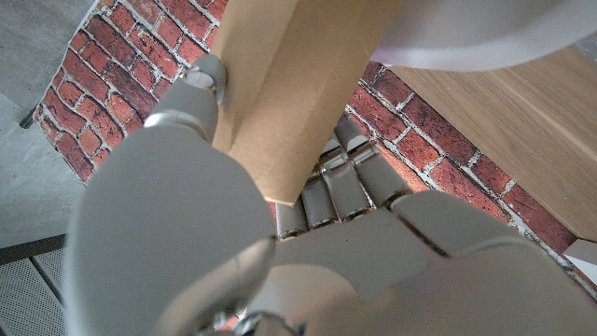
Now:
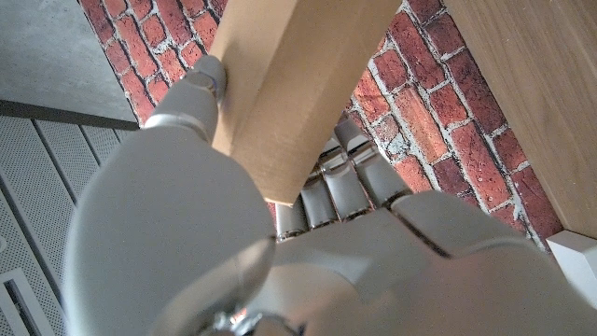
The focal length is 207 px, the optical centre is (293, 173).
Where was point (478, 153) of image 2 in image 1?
[463, 186]
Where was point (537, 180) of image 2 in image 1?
[529, 195]
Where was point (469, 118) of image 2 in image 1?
[441, 155]
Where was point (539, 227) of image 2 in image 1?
[551, 241]
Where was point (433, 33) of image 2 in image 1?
[381, 89]
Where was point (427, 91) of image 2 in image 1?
[393, 142]
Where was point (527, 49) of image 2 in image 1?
[469, 94]
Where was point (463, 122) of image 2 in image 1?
[437, 161]
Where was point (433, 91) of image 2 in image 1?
[398, 140]
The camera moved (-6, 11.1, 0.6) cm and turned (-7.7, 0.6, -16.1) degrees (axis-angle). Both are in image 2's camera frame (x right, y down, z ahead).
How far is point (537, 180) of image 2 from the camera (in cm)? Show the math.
In image 1: (529, 195)
Lens distortion: small
With the camera's turn undone = (529, 195) rotated by (7.7, -0.6, 16.1) degrees = (507, 229)
Shift in y = 229 − 180 = 49 px
Pixels from centre = 229 − 173 = 56 px
Depth = (focal length × move down − pixels from centre × move ahead) ÷ shift = (207 × 11.1 − 56 × 0.6) ÷ 49 = (2297.7 − 33.6) ÷ 49 = 2264.1 ÷ 49 = 46.2 cm
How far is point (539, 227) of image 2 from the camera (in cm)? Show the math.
In image 1: (551, 241)
Lens distortion: small
With the camera's turn undone = (551, 241) rotated by (7.7, -0.6, 16.1) degrees = (509, 274)
Shift in y = 274 − 227 = 47 px
Pixels from centre = 274 − 173 = 101 px
Depth = (focal length × move down − pixels from centre × move ahead) ÷ shift = (207 × 11.1 − 101 × 0.6) ÷ 47 = (2297.7 − 60.6) ÷ 47 = 2237.1 ÷ 47 = 47.6 cm
